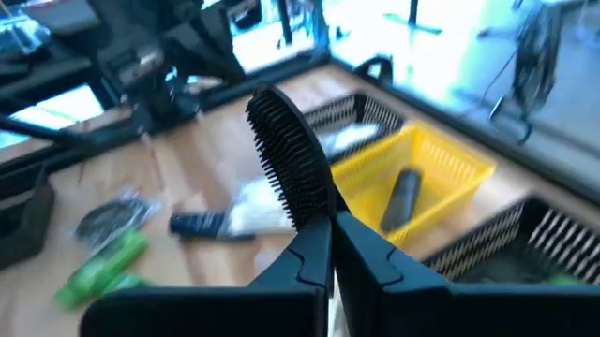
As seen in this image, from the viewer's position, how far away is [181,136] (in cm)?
56.3

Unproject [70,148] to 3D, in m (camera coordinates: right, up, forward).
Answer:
(-0.424, 0.036, 0.540)

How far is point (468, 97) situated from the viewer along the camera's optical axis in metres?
1.967

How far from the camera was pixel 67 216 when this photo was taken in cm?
44.5

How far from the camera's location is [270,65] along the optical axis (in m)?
0.704

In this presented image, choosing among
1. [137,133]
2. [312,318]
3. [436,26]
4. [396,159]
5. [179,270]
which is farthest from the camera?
[436,26]

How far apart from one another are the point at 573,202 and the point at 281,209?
0.323 meters

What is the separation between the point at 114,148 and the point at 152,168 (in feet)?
0.418

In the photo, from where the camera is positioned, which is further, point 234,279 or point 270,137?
point 234,279

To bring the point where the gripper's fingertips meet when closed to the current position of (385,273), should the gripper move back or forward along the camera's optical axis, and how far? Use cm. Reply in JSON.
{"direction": "back", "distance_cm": 4.7}

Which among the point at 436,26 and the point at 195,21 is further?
the point at 436,26

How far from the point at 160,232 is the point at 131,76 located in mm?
199

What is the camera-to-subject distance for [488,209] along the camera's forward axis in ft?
1.111

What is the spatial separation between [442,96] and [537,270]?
1976 millimetres

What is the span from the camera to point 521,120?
1695 millimetres

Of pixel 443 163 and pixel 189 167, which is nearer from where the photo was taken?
pixel 443 163

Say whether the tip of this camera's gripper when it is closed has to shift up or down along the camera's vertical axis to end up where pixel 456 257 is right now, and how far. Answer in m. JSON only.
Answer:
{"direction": "down", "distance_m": 0.059}

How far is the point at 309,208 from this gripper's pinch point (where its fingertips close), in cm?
1.0

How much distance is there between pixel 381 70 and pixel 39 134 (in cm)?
61.7

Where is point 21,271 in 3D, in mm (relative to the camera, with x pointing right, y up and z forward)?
(-361, -131, 380)

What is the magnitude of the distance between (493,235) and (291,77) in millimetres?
513

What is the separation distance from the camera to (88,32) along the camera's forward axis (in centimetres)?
78.6

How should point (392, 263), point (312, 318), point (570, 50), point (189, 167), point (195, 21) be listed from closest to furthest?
1. point (312, 318)
2. point (392, 263)
3. point (195, 21)
4. point (189, 167)
5. point (570, 50)

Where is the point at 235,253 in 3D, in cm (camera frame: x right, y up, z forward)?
(-8.1, -9.8, 35.1)

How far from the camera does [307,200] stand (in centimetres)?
11.3

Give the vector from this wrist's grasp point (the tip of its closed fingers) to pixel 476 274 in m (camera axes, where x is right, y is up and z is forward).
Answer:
(0.150, -0.082, 0.173)

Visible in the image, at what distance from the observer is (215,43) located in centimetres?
29.9
